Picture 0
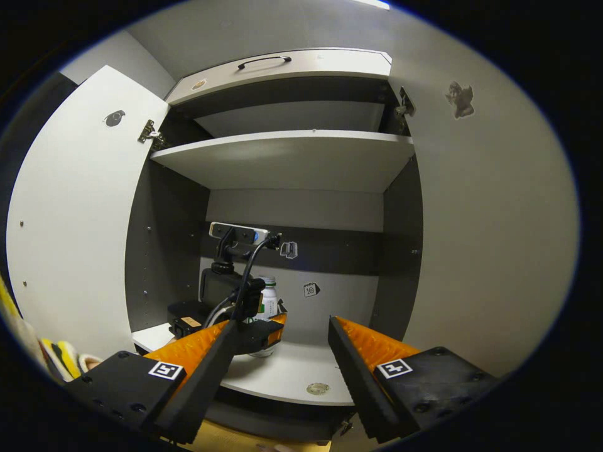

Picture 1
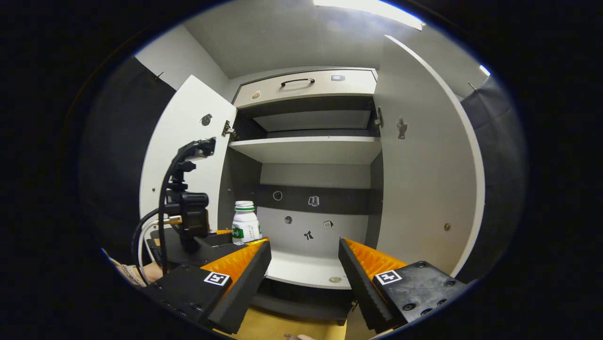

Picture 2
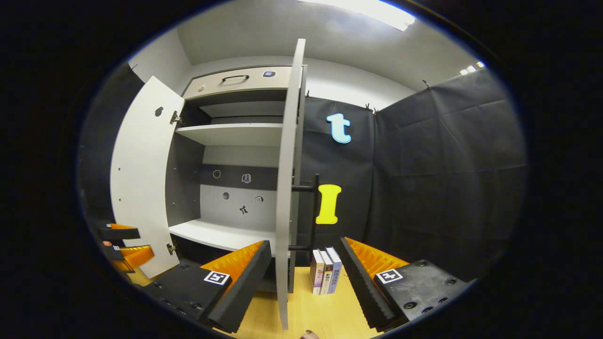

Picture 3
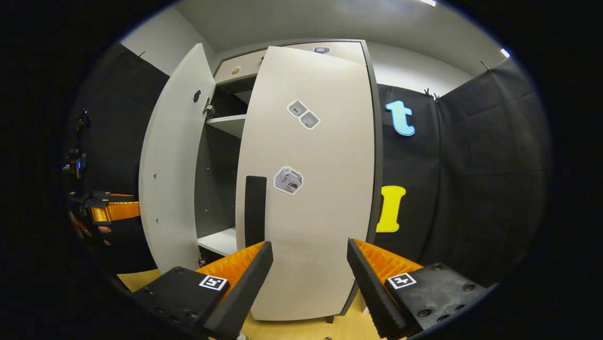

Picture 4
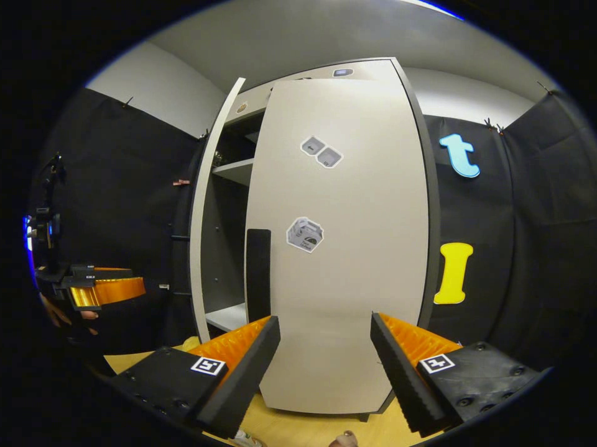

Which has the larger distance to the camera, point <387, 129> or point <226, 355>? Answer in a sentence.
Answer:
Out of point <387, 129> and point <226, 355>, the one further from the camera is point <387, 129>.
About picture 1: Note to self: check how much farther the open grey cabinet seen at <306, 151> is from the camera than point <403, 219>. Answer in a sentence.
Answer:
Subtracting the depth of point <403, 219> from that of the open grey cabinet seen at <306, 151> gives 30.0cm.
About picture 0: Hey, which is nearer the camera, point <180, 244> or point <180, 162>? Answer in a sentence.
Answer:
Depth-wise, of point <180, 244> and point <180, 162>, the nearer is point <180, 162>.
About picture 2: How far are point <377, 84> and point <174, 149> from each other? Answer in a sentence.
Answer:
In the real scene, point <377, 84> and point <174, 149> are separated by 212.2cm, point to point.
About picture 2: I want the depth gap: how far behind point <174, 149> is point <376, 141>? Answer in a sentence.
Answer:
From the viewpoint, point <376, 141> is farther than point <174, 149> by approximately 68.6cm.
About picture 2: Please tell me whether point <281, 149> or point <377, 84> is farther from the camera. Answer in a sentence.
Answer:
Comparing point <377, 84> and point <281, 149>, the more distant object is point <377, 84>.
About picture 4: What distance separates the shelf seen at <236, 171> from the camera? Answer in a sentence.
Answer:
Looking through the camera, the shelf seen at <236, 171> is about 48.7cm away.
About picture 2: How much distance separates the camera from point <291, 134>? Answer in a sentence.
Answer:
Looking through the camera, point <291, 134> is about 16.4cm away.
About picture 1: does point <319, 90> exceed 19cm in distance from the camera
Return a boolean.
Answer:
true
